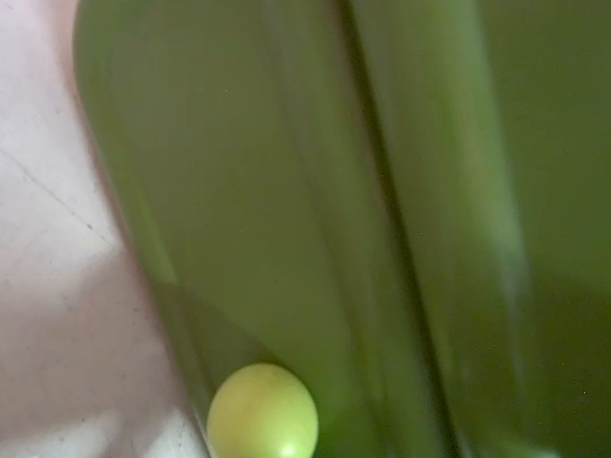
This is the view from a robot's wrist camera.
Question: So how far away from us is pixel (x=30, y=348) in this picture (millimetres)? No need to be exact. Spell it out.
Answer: Seventy-eight millimetres.

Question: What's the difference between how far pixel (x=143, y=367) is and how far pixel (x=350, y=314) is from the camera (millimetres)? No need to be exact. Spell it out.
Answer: Twenty-seven millimetres.

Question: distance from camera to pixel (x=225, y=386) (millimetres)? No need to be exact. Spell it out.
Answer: Eighty-two millimetres.

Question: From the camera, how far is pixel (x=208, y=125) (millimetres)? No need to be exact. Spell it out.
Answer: Seventy-six millimetres.

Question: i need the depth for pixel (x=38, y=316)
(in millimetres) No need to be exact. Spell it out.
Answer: Eighty millimetres.

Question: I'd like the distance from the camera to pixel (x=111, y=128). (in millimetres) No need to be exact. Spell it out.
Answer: Eighty-eight millimetres.

